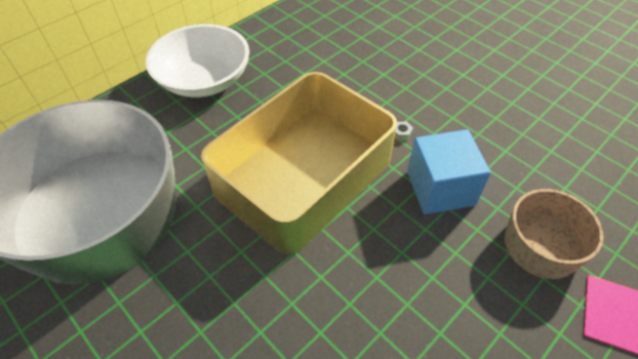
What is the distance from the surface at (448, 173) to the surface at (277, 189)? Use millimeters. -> approximately 142 millimeters
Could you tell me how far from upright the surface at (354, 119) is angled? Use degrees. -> approximately 0°
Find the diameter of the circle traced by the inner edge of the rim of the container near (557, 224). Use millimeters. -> approximately 60 millimeters
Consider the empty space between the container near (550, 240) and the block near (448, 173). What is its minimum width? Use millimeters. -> approximately 26 millimeters
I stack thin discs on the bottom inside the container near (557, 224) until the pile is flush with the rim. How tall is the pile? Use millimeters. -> approximately 25 millimeters
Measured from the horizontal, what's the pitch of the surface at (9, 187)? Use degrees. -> approximately 79°
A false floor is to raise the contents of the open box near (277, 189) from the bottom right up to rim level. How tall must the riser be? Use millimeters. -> approximately 45 millimeters
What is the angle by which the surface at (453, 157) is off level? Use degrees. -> approximately 0°
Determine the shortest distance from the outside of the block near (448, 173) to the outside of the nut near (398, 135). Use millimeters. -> approximately 35 millimeters
